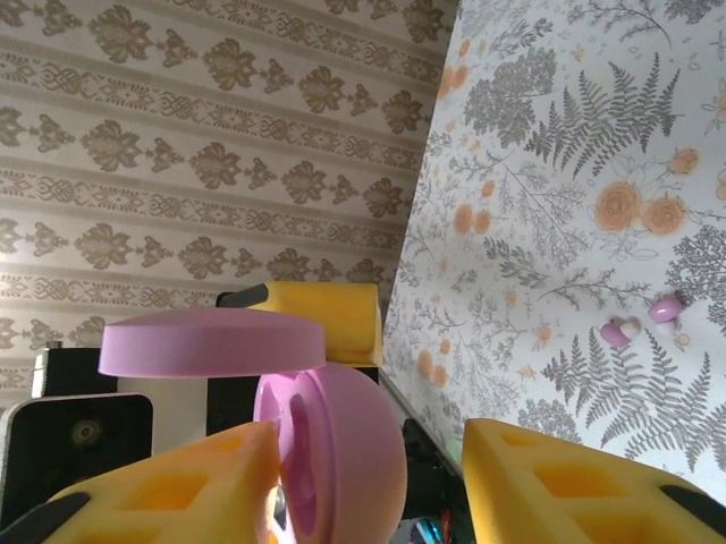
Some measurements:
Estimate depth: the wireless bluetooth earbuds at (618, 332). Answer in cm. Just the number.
33.7

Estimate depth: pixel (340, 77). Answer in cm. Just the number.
67.1

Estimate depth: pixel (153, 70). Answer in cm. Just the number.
58.6

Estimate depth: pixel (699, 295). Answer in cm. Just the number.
29.5

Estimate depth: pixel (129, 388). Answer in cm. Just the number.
15.6

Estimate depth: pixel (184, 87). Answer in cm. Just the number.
60.4

